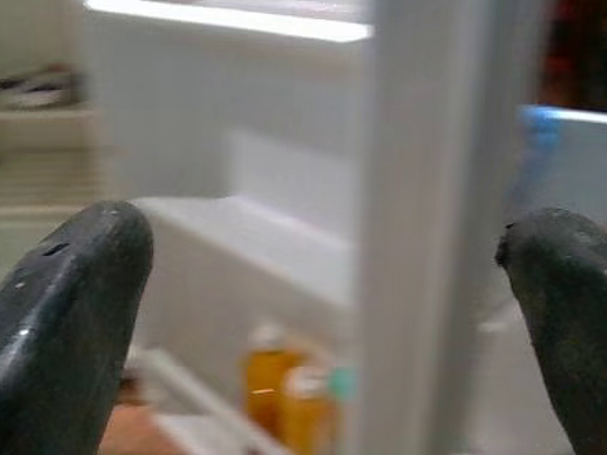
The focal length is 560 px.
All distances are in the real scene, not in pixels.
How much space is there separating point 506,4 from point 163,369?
59.5cm

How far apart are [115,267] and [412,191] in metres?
0.301

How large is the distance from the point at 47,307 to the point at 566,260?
71 mm

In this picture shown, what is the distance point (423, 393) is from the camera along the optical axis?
0.443m

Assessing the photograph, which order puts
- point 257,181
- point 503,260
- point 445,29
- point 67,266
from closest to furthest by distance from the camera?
point 67,266 → point 503,260 → point 445,29 → point 257,181

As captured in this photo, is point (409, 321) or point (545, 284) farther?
point (409, 321)

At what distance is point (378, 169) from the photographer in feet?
1.146

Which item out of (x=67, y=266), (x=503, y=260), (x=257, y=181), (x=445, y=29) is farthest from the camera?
(x=257, y=181)

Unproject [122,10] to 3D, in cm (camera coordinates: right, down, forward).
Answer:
(-16.5, -19.7, 49.2)

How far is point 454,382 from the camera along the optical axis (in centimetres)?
45.7

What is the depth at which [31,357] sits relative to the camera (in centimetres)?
6.0

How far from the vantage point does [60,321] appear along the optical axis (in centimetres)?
6.5

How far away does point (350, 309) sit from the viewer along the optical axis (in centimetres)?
40.7

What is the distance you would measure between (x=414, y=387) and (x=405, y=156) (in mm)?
191

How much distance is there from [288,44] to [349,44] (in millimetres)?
54

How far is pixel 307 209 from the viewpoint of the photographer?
1.707 ft

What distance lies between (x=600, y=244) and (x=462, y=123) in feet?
0.951

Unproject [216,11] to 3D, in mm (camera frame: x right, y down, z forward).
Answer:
(-67, -166, 419)

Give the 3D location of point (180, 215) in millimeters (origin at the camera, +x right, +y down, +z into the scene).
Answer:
(-130, -13, 585)

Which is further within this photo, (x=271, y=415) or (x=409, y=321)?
(x=271, y=415)

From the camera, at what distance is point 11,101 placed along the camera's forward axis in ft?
2.659

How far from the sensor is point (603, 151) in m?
0.883

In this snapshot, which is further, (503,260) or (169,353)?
(169,353)
